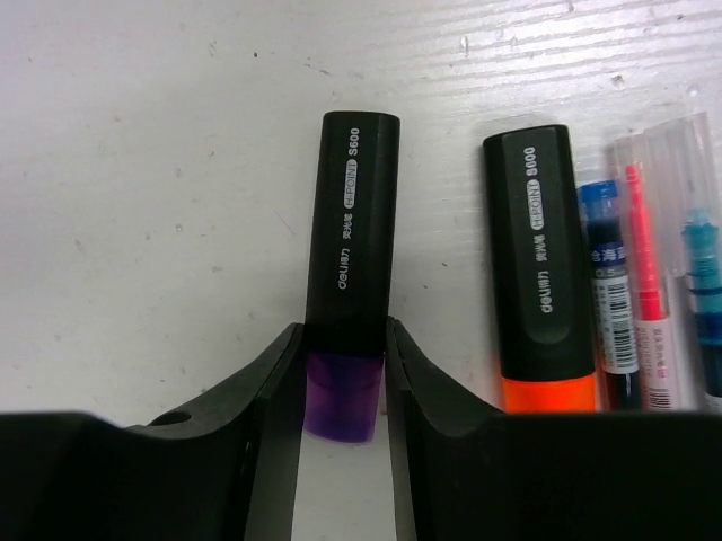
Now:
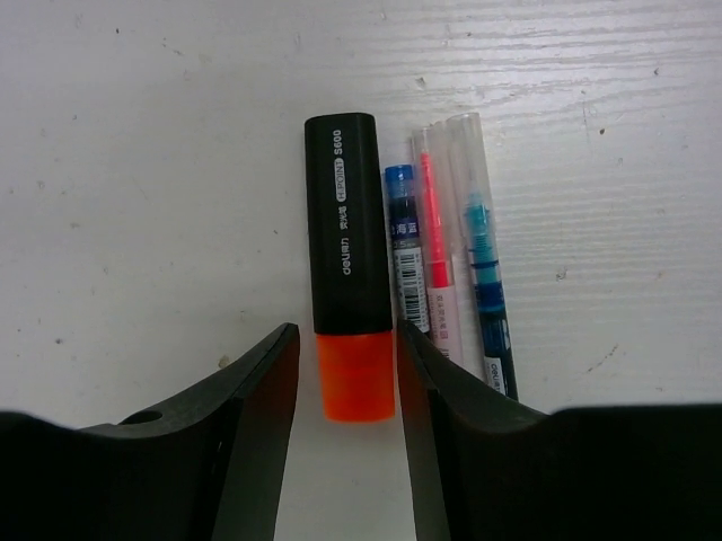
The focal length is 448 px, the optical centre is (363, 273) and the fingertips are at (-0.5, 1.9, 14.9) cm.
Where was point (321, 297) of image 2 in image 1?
[515, 339]
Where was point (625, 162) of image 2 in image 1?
out of view
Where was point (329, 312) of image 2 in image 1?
[524, 356]
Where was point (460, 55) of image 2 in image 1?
[669, 44]
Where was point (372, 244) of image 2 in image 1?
[572, 274]
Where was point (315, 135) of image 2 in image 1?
[503, 155]
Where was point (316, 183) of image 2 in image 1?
[507, 209]
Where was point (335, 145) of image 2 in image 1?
[528, 165]
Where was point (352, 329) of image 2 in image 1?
[549, 374]
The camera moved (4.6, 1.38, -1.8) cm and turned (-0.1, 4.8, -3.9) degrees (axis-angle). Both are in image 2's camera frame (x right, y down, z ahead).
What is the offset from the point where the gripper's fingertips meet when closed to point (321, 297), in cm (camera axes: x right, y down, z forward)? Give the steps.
Same point in image 1: (515, 339)
Lens distortion: small
Without the rotation = (515, 339) rotated by (0.1, -4.8, 3.9) degrees = (470, 345)
Parallax in x = 470 - 321 = 149 px
Pixels from centre = 470 - 363 = 107 px
Depth = (focal length * move right - pixels from centre * move ahead) / parallax = (448 * 4.6 - 107 * (-1.8)) / 149 = (2060.8 - (-192.6)) / 149 = 2253.4 / 149 = 15.1 cm
Right of the camera = (x - centre x) * depth / focal length = (321 - 363) * 15.1 / 448 = -1.4 cm
Down from the camera = (y - centre y) * depth / focal length = (297 - 273) * 15.1 / 448 = 0.8 cm
From the fingertips = (right, down, depth) - fingertips = (-1.4, 0.8, 15.1) - (-0.5, 1.9, 14.9) = (-0.9, -1.1, 0.2) cm
Between the fingers? maybe
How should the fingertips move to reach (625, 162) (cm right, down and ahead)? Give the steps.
Same point in image 1: out of view, so can't triangulate
Depth by eye: about 14.6 cm
Right of the camera: about 8.7 cm
Down from the camera: about -3.7 cm
From the fingertips = (right, down, depth) - fingertips = (8.7, -3.7, 14.6) - (-0.5, 1.9, 14.9) = (9.2, -5.6, -0.3) cm
Between the fingers? no
